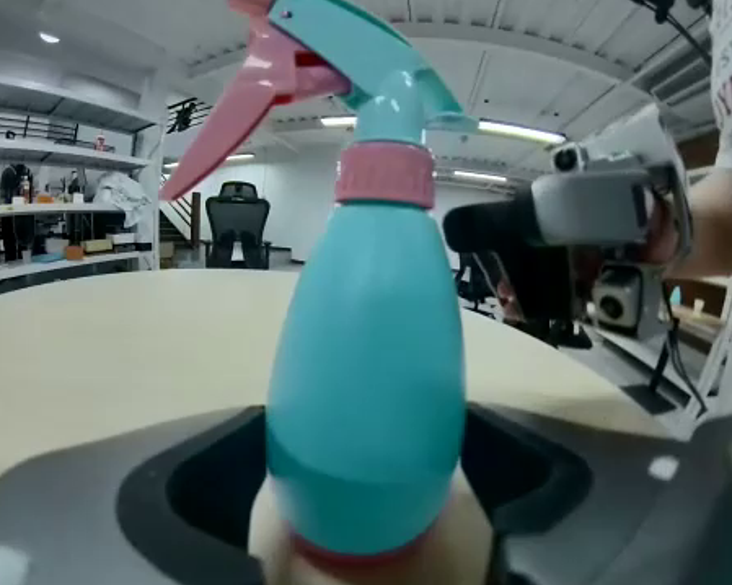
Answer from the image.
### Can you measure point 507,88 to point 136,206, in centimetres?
About 413.6 centimetres.

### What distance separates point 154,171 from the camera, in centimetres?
About 174.2 centimetres.

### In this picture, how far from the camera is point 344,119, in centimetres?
About 290.8 centimetres.

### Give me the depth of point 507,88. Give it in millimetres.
About 2202 millimetres.

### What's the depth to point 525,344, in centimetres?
About 31.4 centimetres.

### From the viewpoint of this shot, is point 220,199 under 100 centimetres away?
No.

